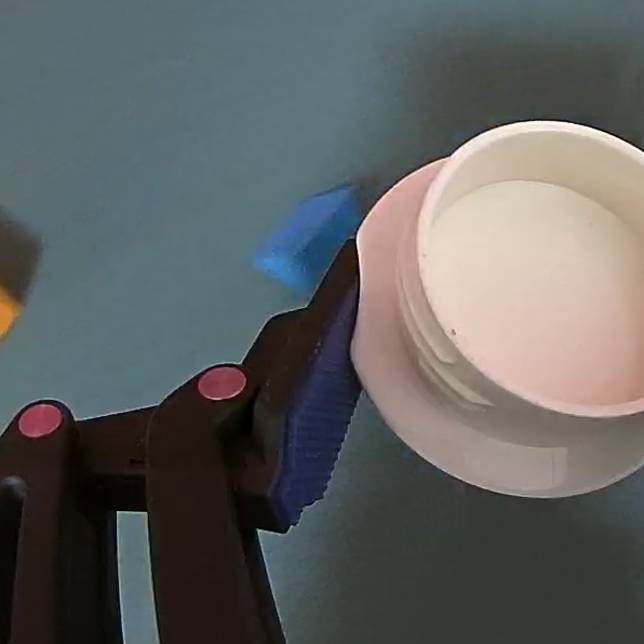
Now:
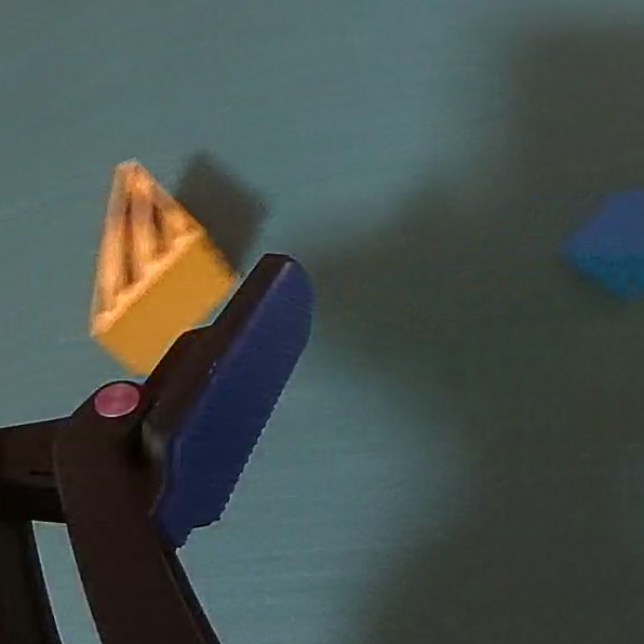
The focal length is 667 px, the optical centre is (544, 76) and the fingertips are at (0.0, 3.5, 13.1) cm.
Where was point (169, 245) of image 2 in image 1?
out of view
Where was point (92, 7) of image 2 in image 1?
out of view
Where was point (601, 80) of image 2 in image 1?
[312, 100]
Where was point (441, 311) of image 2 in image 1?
[164, 318]
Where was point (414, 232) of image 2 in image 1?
[149, 254]
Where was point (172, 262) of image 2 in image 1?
out of view
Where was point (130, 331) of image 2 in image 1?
out of view
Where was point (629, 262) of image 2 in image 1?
[305, 258]
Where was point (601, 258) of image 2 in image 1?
[284, 258]
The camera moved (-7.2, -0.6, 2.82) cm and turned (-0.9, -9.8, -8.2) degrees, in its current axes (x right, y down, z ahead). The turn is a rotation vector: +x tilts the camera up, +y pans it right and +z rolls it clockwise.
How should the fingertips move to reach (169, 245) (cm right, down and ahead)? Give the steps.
Same point in image 1: out of view, so can't triangulate
Depth ≈ 14.9 cm
Right of the camera ≈ -9.7 cm
Down from the camera ≈ 4.4 cm
From the fingertips = (right, down, depth) - fingertips = (-9.7, 4.4, 14.9) - (0.0, 3.5, 13.1) = (-9.7, 0.9, 1.8) cm
Between the fingers? no
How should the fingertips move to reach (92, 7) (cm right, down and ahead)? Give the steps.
Same point in image 1: out of view, so can't triangulate
Depth ≈ 25.9 cm
Right of the camera ≈ -21.2 cm
Down from the camera ≈ -3.3 cm
From the fingertips = (right, down, depth) - fingertips = (-21.2, -3.3, 25.9) - (0.0, 3.5, 13.1) = (-21.2, -6.8, 12.8) cm
Between the fingers? no
